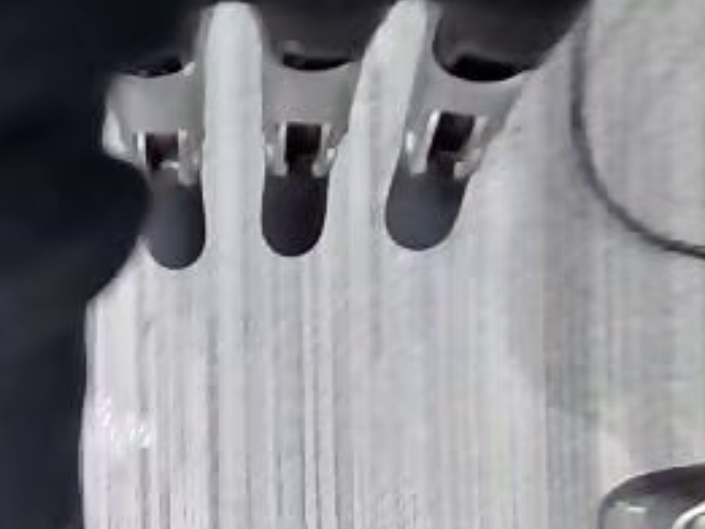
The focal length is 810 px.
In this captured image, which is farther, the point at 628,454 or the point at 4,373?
the point at 628,454

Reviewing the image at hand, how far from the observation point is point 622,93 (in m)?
0.571

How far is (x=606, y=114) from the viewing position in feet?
1.880

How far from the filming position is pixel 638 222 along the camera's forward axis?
0.562 metres

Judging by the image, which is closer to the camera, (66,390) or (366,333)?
(66,390)

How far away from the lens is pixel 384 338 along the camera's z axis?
610mm

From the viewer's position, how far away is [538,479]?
57.1 centimetres

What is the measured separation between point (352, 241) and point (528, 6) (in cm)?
52.7

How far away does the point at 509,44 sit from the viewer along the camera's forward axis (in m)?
0.108

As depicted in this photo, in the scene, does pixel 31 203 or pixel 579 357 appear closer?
pixel 31 203

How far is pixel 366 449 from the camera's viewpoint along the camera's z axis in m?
0.608

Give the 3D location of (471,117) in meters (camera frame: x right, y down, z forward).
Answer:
(0.020, -0.025, 0.148)

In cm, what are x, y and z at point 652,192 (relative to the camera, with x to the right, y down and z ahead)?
(19.2, -4.5, 56.2)

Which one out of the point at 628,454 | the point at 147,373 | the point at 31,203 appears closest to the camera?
the point at 31,203

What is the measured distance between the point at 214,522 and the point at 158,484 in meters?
0.059

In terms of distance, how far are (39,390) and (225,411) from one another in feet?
1.993

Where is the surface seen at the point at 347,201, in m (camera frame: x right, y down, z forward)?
(-0.003, -0.048, 0.621)

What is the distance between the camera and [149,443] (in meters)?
0.660

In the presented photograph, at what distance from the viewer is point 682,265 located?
1.817 ft

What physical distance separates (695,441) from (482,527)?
15.0 centimetres

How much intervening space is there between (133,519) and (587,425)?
372 mm

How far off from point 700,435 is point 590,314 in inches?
4.08

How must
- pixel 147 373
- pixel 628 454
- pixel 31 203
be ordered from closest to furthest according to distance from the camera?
1. pixel 31 203
2. pixel 628 454
3. pixel 147 373
